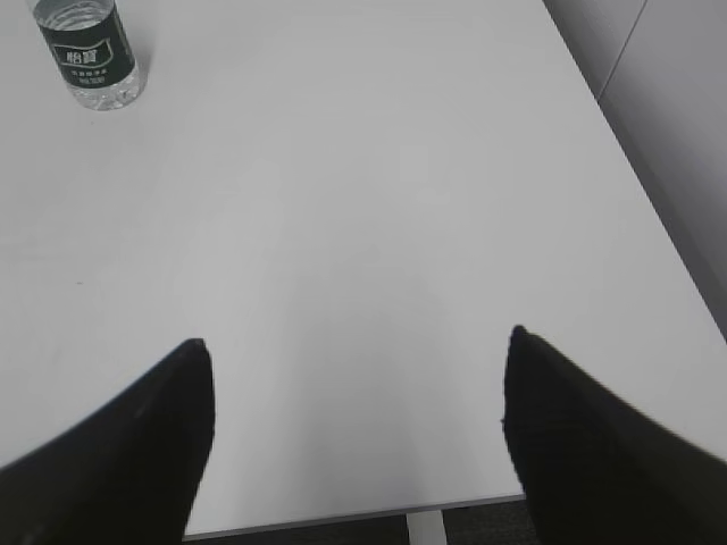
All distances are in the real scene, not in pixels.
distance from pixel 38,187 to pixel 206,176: 122 mm
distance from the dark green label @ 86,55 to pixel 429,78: 291 mm
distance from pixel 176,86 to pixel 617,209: 387 mm
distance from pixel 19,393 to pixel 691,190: 541 mm
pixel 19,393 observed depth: 333 mm
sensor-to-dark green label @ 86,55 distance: 438 mm
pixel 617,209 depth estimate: 446 mm
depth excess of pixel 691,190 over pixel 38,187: 80 mm
